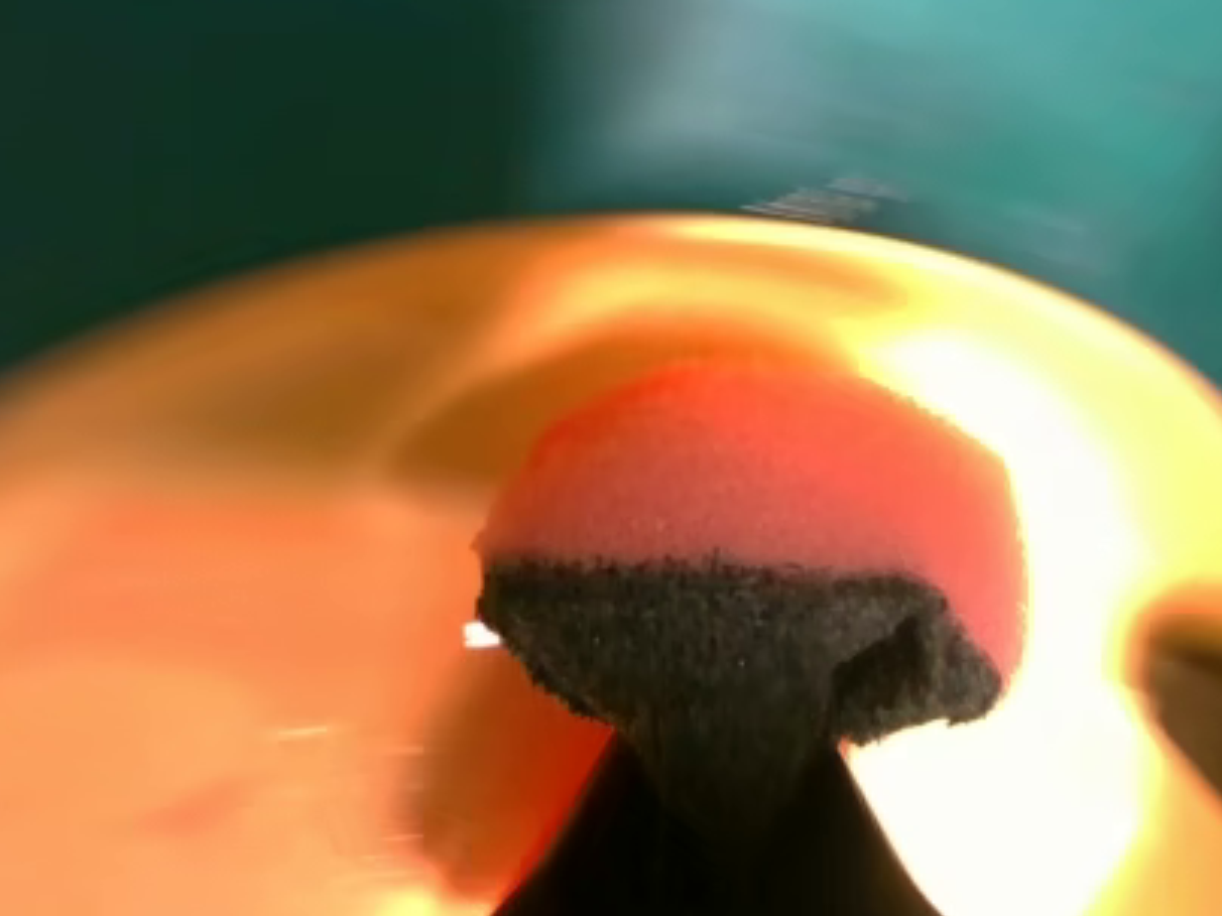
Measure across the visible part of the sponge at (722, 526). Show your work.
Real span ≈ 3.9 cm
Edges: (596, 400), (917, 720)
Span in the image = sqrt((917 - 596)^2 + (720 - 400)^2) = 453 px
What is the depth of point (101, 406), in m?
0.088
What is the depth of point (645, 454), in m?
0.080
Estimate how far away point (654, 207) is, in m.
0.095
